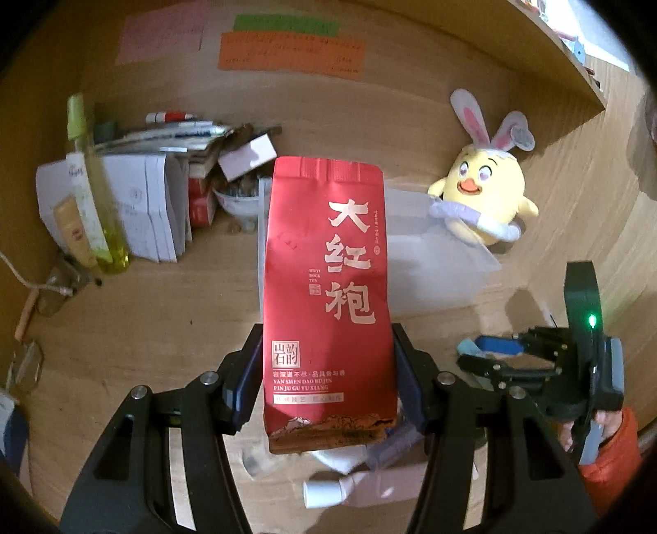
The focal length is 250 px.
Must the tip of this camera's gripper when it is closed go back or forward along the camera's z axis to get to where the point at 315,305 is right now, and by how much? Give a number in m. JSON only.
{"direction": "back", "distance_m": 0.032}

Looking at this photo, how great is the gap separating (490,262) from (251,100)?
384 mm

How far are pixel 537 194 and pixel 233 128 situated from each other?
19.77 inches

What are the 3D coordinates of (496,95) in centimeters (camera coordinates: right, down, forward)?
(32.4, -32.9, 32.1)

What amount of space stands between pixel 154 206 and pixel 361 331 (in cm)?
24.0

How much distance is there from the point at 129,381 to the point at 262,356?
0.172m

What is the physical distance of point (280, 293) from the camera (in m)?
0.097

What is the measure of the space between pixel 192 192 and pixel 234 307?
0.505ft

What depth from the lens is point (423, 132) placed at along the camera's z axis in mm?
375

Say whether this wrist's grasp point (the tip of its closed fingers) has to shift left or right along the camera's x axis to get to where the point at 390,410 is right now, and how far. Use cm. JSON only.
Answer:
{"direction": "right", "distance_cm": 2.5}

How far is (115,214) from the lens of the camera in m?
0.211

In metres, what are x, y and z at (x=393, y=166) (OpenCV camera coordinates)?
(0.115, -0.177, 0.414)

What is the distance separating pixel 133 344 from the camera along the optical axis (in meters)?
0.179

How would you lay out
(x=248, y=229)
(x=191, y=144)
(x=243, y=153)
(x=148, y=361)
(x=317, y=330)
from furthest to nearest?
(x=248, y=229)
(x=243, y=153)
(x=191, y=144)
(x=148, y=361)
(x=317, y=330)

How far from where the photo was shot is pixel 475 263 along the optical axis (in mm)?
277

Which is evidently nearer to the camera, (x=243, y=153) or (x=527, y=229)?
(x=243, y=153)

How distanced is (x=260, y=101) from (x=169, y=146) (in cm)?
16.5

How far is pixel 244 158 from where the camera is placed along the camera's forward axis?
28.7 centimetres

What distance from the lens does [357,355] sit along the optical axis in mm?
94

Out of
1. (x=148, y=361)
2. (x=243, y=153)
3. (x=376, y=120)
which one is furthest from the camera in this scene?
(x=376, y=120)

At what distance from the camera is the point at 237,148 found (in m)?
0.268

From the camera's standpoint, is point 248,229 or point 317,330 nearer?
point 317,330

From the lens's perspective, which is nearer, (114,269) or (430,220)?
(114,269)

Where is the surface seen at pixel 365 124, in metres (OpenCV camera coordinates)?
(0.059, -0.225, 0.354)

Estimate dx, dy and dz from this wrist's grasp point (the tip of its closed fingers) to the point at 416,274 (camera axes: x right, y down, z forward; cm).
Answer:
(7.6, -2.8, 7.7)

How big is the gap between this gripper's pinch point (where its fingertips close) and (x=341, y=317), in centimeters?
3.5

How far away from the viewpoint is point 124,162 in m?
0.175
